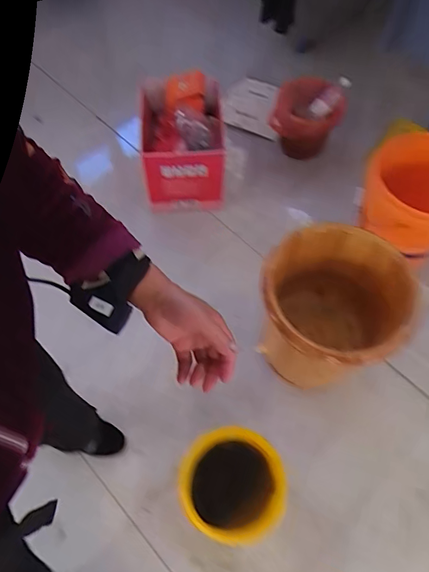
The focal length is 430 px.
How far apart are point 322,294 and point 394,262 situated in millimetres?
252

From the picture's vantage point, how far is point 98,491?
1100 millimetres

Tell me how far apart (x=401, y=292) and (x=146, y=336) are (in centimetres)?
66.7

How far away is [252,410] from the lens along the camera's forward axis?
46.77 inches

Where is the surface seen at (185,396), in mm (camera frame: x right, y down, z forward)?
(-81, 309, 1187)

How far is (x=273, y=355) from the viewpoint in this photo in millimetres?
1203

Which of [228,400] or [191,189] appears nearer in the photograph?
[228,400]

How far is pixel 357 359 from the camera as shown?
0.894 meters

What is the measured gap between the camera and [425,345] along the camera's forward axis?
50.07 inches

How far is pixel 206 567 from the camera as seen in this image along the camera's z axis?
1.023 m

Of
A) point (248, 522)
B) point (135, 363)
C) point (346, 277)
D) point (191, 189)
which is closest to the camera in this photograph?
point (248, 522)

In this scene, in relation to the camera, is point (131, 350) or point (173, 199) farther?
point (173, 199)

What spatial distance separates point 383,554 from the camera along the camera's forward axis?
1.029 meters

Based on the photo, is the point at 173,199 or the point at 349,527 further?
the point at 173,199

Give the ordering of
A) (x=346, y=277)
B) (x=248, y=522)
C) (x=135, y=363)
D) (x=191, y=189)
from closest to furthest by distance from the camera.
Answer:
(x=248, y=522), (x=346, y=277), (x=135, y=363), (x=191, y=189)

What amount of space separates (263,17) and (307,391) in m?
1.732

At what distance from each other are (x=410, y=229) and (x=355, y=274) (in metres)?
0.217

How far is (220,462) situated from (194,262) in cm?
65.8

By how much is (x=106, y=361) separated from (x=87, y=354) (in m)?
0.058

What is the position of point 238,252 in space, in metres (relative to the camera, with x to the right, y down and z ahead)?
(0.081, -0.114, 1.428)

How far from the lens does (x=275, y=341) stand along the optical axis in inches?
46.51

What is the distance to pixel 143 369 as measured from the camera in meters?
1.195

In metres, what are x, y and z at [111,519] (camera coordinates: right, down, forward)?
(-0.262, 0.592, 1.080)
